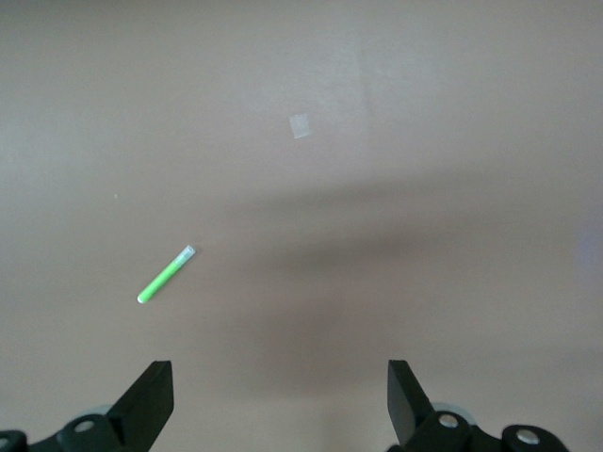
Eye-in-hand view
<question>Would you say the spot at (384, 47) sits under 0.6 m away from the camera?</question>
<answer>yes</answer>
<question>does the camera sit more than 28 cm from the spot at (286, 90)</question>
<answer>yes</answer>
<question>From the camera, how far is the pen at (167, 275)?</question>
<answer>58.1 cm</answer>
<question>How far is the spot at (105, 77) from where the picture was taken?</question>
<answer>51.3 cm</answer>
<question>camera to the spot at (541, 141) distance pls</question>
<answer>47.7 cm</answer>
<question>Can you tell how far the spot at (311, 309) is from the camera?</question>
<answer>57.5 cm</answer>
